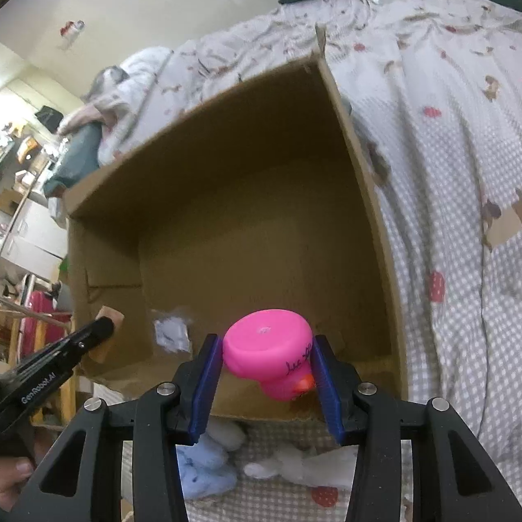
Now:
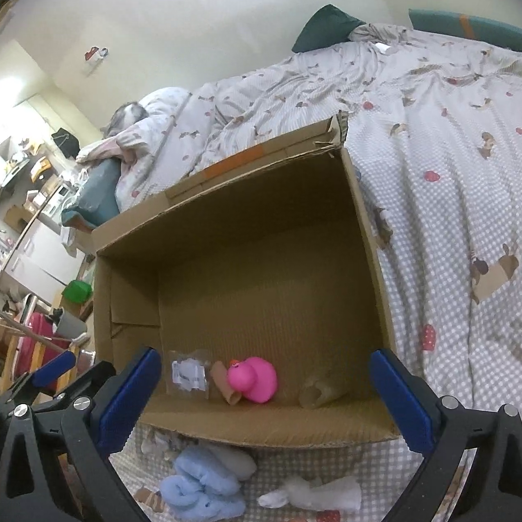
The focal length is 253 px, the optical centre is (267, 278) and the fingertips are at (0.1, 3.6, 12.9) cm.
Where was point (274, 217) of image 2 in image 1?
[256, 153]
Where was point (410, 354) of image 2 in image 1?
[414, 306]
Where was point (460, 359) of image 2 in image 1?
[473, 314]
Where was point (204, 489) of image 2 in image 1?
[191, 463]
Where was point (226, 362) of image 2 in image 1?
[209, 319]
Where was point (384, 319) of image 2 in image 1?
[384, 264]
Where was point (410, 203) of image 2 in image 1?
[408, 138]
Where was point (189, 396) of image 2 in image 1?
[175, 359]
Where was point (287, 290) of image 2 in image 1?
[275, 235]
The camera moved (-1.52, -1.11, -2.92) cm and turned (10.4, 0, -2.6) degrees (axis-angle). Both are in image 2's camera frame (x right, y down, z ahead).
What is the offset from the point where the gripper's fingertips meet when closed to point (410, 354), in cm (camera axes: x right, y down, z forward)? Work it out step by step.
Match in image 1: (414, 306)
Lens distortion: too large to triangulate
Estimated depth ≈ 18.9 cm
Right of the camera ≈ 12.5 cm
Down from the camera ≈ 6.7 cm
From the fingertips = (right, down, depth) - fingertips = (12.5, 6.7, 18.9) - (0.1, 3.6, 12.9) = (12.4, 3.1, 6.0) cm
If I closed now, would that point be between the fingertips? no
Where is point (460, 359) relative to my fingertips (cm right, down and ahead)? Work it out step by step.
Match in image 1: (473, 314)
Lens distortion: too large to triangulate
Estimated depth ≈ 16.4 cm
Right of the camera ≈ 16.9 cm
Down from the camera ≈ 7.1 cm
From the fingertips = (right, down, depth) - fingertips = (16.9, 7.1, 16.4) - (0.1, 3.6, 12.9) = (16.8, 3.5, 3.5) cm
If I closed now, would that point be between the fingertips? no
